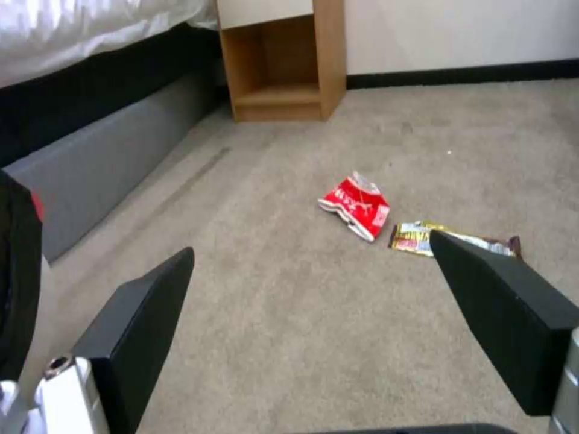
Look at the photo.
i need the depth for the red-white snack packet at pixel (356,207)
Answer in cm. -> 64.9
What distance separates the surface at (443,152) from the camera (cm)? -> 78.7
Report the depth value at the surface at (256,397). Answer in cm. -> 39.4
